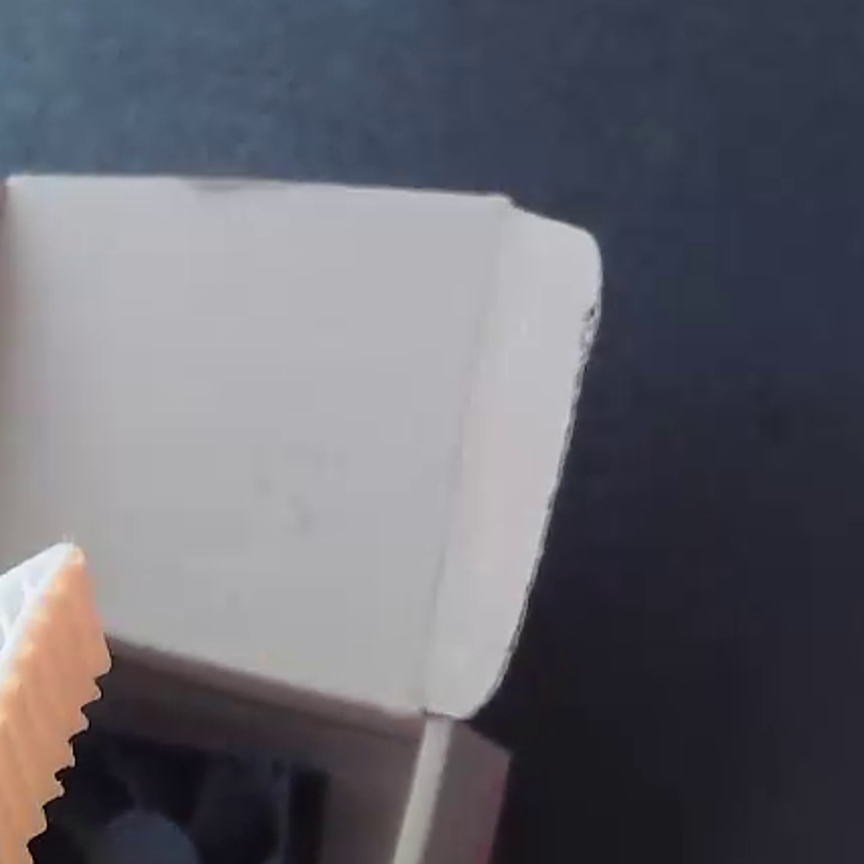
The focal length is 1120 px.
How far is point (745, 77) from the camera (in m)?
0.426
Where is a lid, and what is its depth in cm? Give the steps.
Position in the image: (284, 399)
Edge pixels: (196, 658), (314, 187)
Apparent size = sqrt((314 - 196)^2 + (658 - 187)^2) = 486 px
True size ≈ 12.5 cm
Depth = focal length * true size / apparent size = 1120 * 12.5 / 486 = 28.8 cm
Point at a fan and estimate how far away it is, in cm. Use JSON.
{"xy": [144, 804], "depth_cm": 31.3}
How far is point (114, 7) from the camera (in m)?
0.522
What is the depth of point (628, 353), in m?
0.381
